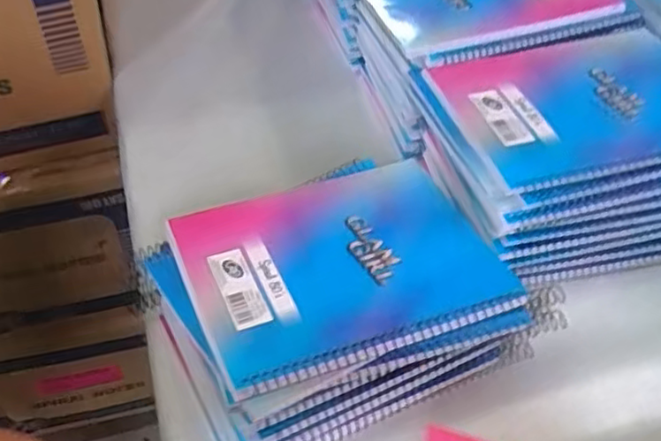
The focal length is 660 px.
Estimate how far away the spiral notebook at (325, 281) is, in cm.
43.3
